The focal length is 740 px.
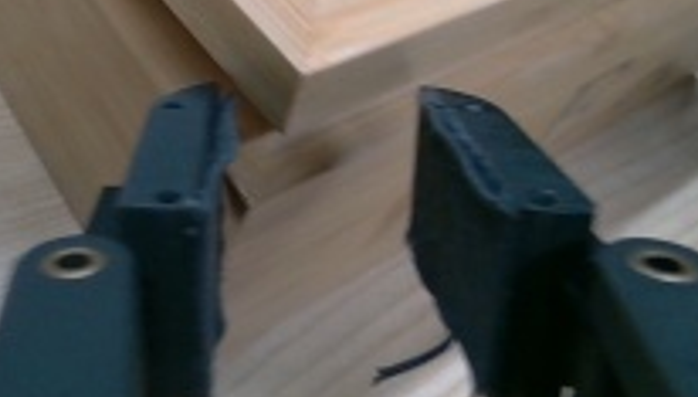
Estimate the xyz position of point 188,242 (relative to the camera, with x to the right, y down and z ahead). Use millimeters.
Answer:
(-16, 4, 71)

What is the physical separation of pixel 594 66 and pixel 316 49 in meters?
0.12

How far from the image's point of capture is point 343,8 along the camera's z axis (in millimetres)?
89

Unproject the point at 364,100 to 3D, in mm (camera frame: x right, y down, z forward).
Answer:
(2, -13, 93)

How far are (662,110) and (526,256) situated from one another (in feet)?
0.72

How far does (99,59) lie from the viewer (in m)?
0.12

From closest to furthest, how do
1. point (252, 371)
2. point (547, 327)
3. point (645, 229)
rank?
point (547, 327) < point (252, 371) < point (645, 229)

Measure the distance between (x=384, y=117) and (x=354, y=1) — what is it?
0.99 inches

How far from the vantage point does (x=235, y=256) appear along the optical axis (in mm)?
114

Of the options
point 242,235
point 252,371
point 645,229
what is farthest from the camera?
point 645,229

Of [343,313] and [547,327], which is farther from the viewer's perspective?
[343,313]

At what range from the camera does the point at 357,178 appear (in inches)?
4.96

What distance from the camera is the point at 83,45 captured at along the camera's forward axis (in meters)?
0.12

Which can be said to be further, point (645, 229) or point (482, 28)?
point (645, 229)

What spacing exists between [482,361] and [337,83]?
0.115ft

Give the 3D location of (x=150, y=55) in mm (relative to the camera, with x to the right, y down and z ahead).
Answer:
(-29, -20, 102)

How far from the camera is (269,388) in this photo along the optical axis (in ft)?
0.56

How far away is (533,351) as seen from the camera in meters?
0.08

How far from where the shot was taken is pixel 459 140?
8.9cm

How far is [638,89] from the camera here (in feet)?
0.78

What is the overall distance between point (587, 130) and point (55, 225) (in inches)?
6.33

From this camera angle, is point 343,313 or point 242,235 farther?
point 343,313
